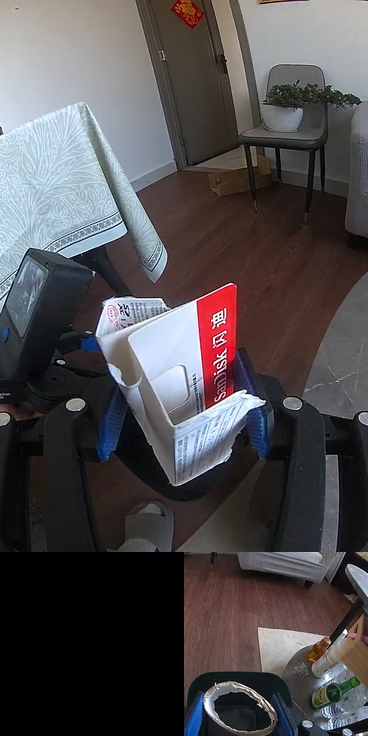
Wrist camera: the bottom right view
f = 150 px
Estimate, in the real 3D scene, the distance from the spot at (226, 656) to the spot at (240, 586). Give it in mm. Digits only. 571
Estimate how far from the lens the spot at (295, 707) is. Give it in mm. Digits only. 442
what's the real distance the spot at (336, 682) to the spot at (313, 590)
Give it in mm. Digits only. 1020
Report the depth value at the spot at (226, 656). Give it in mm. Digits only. 608
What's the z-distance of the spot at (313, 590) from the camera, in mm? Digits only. 1234
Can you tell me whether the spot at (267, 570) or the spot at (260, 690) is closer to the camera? spot at (260, 690)
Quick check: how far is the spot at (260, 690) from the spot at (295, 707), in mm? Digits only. 152
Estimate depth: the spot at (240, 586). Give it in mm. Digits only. 943
